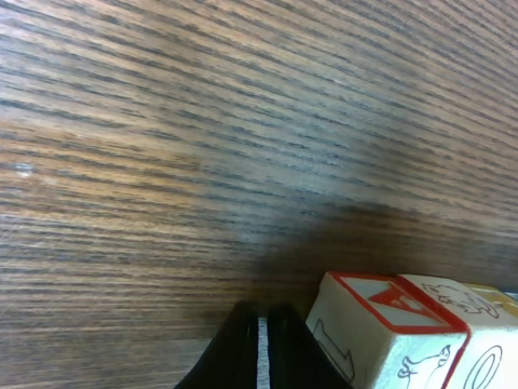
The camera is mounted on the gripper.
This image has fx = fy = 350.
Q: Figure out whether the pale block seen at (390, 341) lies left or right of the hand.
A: I'm going with right.
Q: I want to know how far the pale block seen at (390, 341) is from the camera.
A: Roughly 7.9 centimeters.
